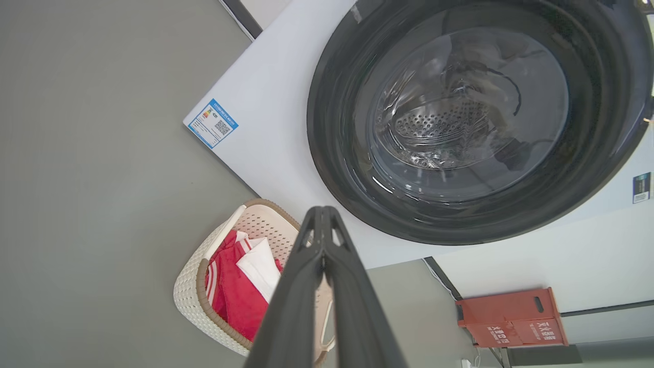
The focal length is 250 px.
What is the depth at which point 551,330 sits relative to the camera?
116.8 cm

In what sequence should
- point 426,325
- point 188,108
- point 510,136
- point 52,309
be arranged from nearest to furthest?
point 52,309 → point 510,136 → point 188,108 → point 426,325

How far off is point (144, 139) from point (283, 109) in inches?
11.65

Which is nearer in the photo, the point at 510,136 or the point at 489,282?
the point at 510,136

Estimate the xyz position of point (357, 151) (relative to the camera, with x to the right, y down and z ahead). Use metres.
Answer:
(0.064, -0.050, 0.480)

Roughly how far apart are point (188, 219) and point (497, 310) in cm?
151.1

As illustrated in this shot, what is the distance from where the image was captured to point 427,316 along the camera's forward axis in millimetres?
1124

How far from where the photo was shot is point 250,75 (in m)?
0.451

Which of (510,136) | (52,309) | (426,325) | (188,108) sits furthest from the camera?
(426,325)

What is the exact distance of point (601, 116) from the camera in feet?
1.059

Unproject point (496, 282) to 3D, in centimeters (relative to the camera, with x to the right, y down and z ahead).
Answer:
(87.9, 53.6, 124.0)

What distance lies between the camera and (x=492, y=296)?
1.317m

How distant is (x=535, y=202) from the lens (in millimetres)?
428

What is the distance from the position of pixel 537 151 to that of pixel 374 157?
0.272 m

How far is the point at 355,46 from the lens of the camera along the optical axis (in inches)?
14.06

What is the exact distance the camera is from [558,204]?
410 millimetres

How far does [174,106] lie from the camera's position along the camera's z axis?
1.916ft

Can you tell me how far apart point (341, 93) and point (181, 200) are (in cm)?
38.5

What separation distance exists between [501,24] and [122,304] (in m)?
0.676

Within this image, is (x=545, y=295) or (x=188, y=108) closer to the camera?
(x=188, y=108)

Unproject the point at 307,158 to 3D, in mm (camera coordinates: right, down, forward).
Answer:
(-35, -39, 531)

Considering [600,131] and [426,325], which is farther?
[426,325]

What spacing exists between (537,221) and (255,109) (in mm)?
563
